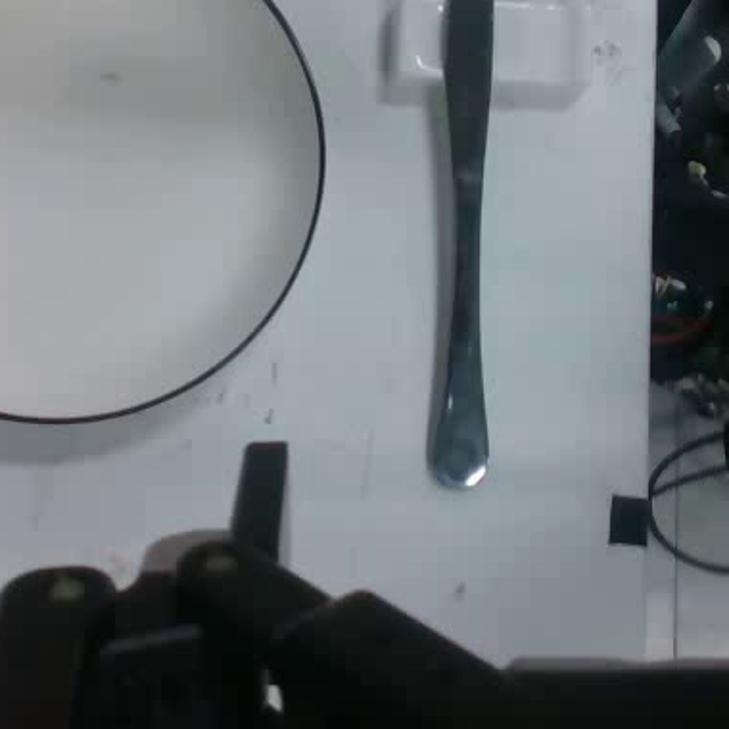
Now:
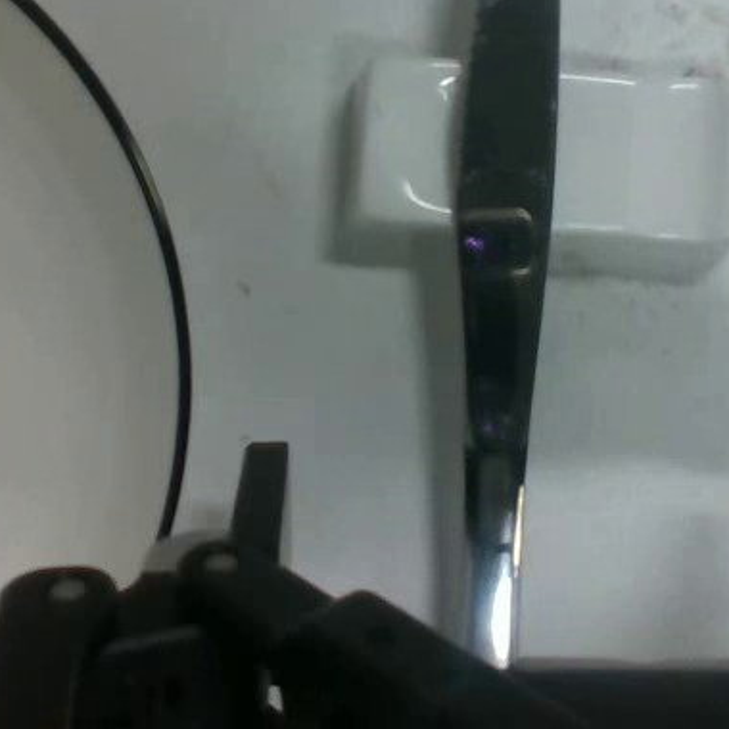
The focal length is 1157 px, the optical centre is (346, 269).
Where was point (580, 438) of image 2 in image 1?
[508, 188]
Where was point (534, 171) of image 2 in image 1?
[482, 50]
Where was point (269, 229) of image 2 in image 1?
[349, 86]
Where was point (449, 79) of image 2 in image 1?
[440, 6]
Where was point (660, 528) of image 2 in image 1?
[549, 232]
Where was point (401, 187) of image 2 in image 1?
[416, 61]
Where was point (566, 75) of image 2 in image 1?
[497, 3]
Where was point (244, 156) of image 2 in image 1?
[335, 50]
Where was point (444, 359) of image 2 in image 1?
[439, 150]
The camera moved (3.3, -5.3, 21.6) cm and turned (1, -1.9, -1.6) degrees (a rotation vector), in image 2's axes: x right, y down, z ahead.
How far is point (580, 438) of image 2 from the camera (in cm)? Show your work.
Match in image 1: (508, 188)
Lens distortion: small
Without the rotation = (508, 188) rotated by (-1, 1.9, 1.6) degrees = (549, 213)
Parallax in y = 213 − 438 = -225 px
Pixels from centre = 213 − 269 = -56 px
Depth = (focal length × move down − pixels from centre × move ahead) ÷ parallax = (1157 × (-5.3) − (-56) × 21.6) ÷ (-225) = (-6132.1 − (-1209.6)) ÷ (-225) = -4922.5 ÷ (-225) = 21.9 cm
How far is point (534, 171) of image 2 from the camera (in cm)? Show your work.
Match in image 1: (482, 50)
Lens distortion: small
Without the rotation = (482, 50) rotated by (-1, 1.9, 1.6) degrees = (526, 74)
Parallax in y = 74 − 171 = -97 px
Pixels from centre = 74 − 269 = -195 px
Depth = (focal length × move down − pixels from centre × move ahead) ÷ parallax = (1157 × (-5.3) − (-195) × 21.6) ÷ (-97) = (-6132.1 − (-4212)) ÷ (-97) = -1920.1 ÷ (-97) = 19.8 cm
